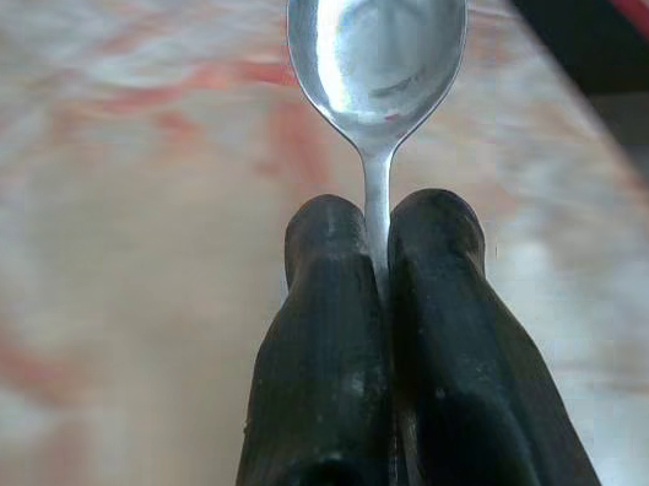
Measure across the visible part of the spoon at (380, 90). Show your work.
Real size ≈ 3.4 cm
Edge pixels: (302, 90), (448, 90)
Size in pixels = 448 - 302 = 146 px
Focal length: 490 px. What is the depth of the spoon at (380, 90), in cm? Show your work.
Depth = focal length × real size / size in pixels = 490 × 3.4 / 146 = 11.4 cm
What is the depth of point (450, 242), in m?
0.081
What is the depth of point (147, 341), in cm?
19.0
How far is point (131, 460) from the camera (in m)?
0.160
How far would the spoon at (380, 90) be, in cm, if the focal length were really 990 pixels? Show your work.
Depth = focal length × real size / size in pixels = 990 × 3.4 / 146 = 23.1 cm
